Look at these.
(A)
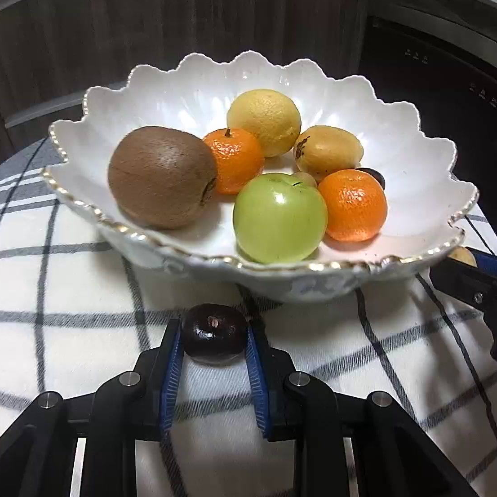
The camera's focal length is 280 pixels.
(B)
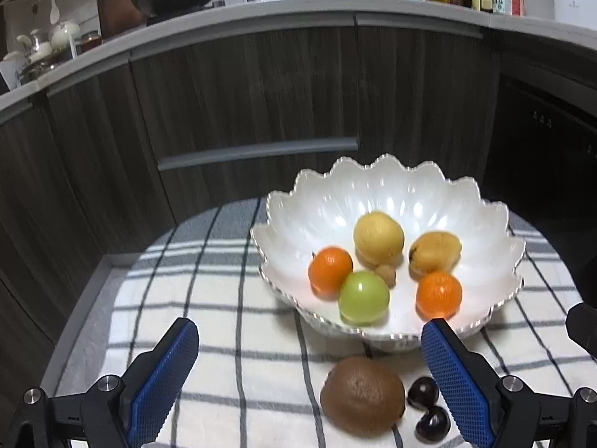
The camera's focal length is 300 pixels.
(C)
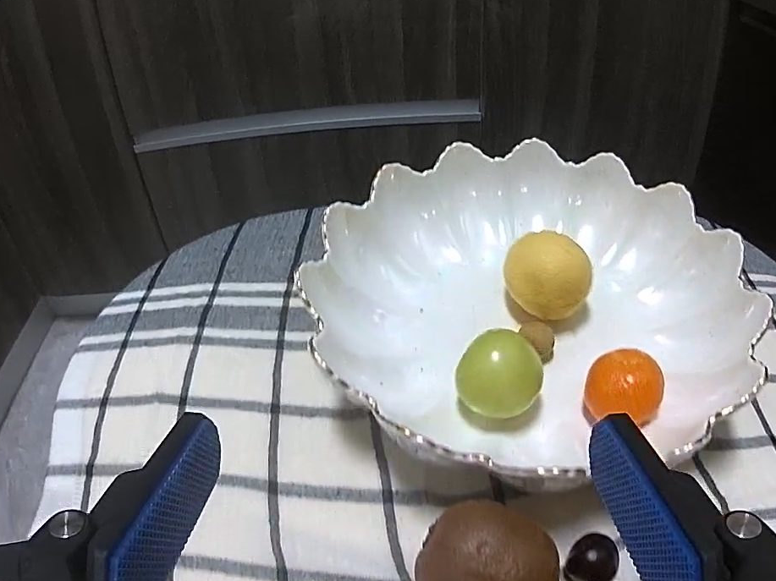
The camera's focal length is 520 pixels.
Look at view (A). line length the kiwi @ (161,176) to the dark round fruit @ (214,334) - 7.7 centimeters
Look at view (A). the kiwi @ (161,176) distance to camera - 12.7 centimeters
